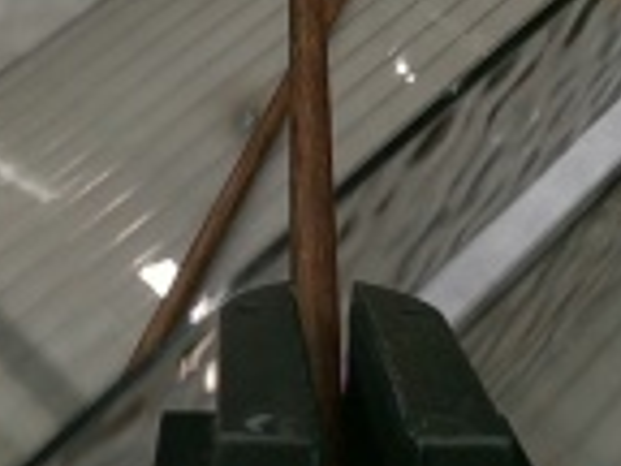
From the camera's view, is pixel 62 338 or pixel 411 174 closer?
pixel 411 174

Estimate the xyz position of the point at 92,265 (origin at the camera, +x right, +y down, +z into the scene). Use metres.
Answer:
(-0.061, 0.009, 0.256)

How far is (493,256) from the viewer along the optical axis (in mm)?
258

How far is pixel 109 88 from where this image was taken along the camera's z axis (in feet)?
0.957

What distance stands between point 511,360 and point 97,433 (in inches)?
4.00

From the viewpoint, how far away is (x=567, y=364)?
0.238 meters

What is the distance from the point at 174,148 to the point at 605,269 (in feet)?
0.410

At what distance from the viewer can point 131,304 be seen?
249mm

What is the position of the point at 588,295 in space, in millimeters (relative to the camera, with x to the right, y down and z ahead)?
(68, 16, 238)

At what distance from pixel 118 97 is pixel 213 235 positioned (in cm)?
6.2

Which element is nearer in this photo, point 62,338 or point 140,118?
point 62,338

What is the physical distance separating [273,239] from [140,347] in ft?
0.159

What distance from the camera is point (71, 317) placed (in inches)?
9.70

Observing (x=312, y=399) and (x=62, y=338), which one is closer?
(x=312, y=399)

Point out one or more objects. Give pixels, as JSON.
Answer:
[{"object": "thin brown chopstick", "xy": [308, 32]}]

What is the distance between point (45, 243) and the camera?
0.259 meters

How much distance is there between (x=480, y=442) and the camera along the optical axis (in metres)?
0.073

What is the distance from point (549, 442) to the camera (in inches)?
8.89
